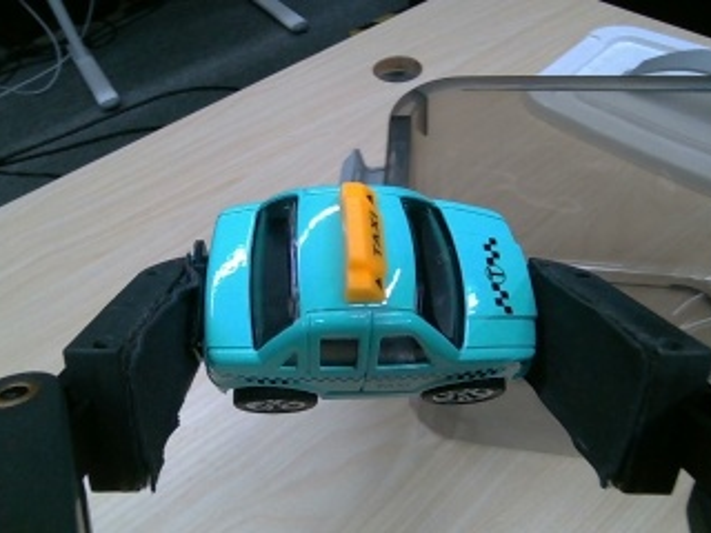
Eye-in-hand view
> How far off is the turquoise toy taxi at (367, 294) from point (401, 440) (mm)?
213
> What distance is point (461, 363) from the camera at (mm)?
85
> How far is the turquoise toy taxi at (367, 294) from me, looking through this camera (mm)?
78
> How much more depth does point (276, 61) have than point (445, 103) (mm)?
1439
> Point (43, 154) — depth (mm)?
1424
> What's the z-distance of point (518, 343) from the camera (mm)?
89
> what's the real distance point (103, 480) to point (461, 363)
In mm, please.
60
